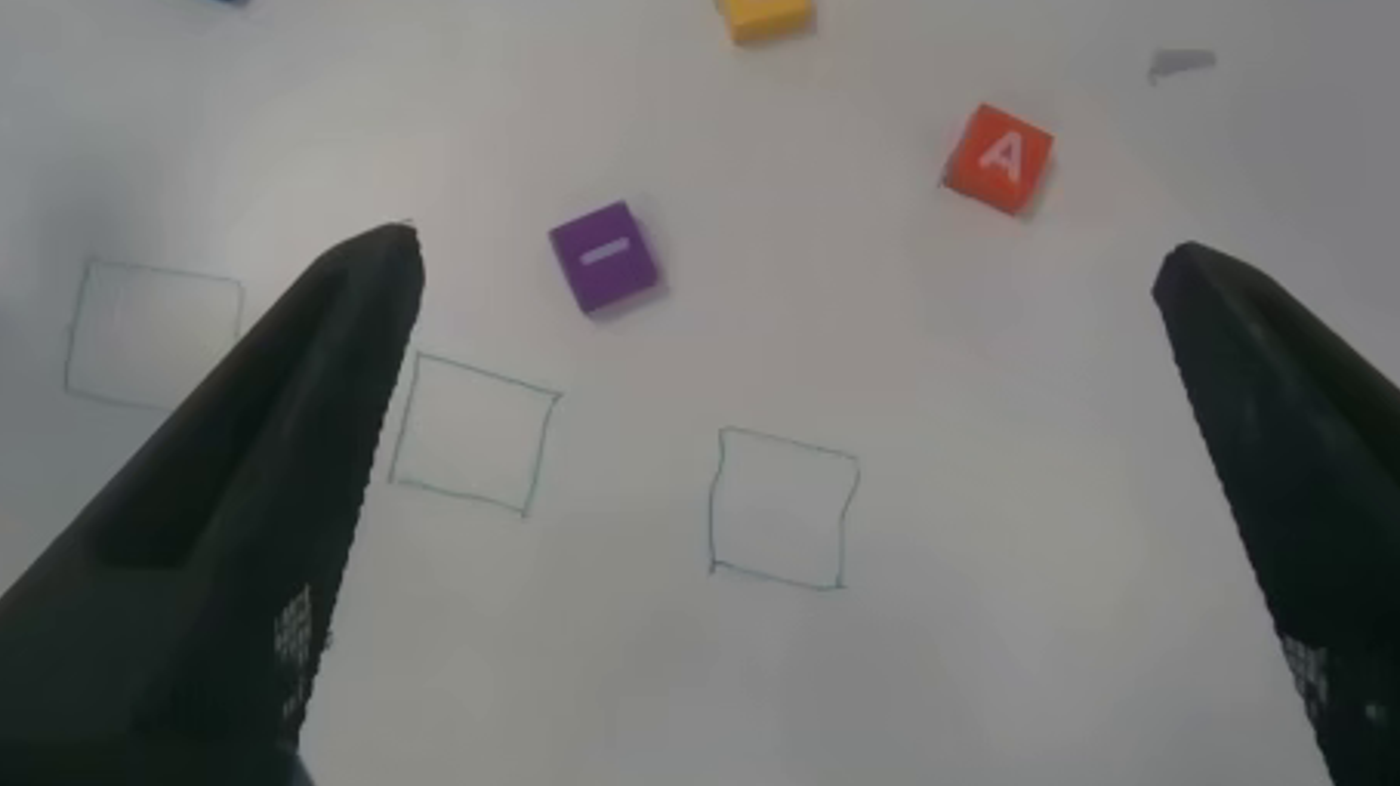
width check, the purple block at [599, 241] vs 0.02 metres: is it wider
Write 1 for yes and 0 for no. 1
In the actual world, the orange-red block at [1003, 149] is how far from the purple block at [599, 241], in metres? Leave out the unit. 0.151
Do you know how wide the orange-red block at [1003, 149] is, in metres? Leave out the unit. 0.030
